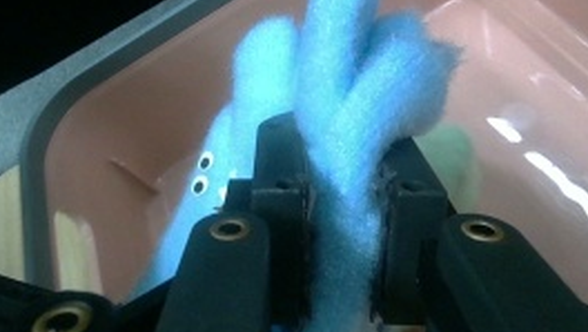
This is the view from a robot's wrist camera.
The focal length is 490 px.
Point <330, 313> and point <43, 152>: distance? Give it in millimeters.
Roughly 191 mm.
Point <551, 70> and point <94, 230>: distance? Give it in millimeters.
Roughly 234 mm.
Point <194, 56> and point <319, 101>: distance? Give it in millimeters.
Roughly 167 mm.
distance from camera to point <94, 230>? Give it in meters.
0.229 m or so.
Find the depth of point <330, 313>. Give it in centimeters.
Roughly 8.2 cm.
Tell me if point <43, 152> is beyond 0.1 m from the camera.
yes
